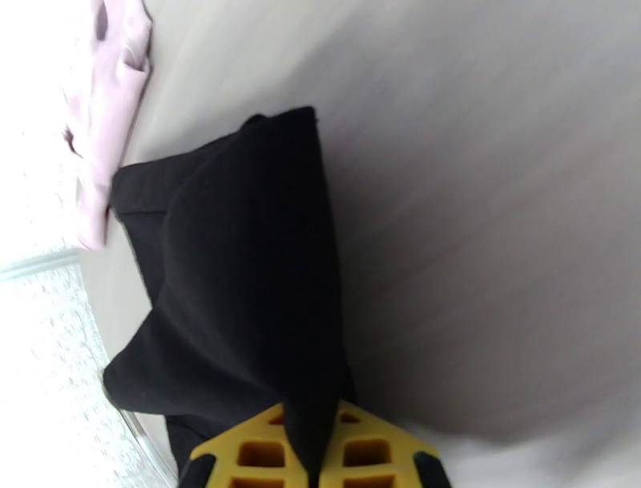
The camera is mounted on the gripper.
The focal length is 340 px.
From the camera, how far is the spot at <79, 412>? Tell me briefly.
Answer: From the lens, the spot at <79, 412> is about 511 mm away.
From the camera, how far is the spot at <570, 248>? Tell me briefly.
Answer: From the lens, the spot at <570, 248> is about 54 mm away.
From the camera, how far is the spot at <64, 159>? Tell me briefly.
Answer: From the lens, the spot at <64, 159> is about 423 mm away.
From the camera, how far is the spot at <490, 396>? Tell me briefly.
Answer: From the lens, the spot at <490, 396> is about 72 mm away.
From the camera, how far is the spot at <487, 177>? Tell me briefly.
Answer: From the lens, the spot at <487, 177> is about 65 mm away.
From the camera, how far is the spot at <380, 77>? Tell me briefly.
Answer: From the lens, the spot at <380, 77> is about 77 mm away.
